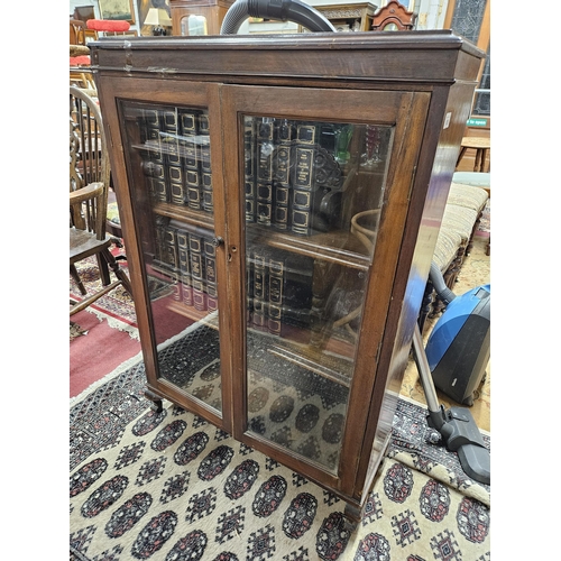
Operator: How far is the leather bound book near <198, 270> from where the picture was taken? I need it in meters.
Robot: Roughly 1.436 m
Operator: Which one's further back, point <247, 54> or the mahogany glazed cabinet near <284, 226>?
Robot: The mahogany glazed cabinet near <284, 226>
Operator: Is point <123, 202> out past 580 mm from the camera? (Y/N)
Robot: Y
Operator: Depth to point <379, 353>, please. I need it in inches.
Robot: Roughly 41.6 in
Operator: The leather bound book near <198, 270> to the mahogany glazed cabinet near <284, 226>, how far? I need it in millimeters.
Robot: Roughly 365 mm
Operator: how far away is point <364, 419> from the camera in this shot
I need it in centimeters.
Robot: Roughly 114.8 cm
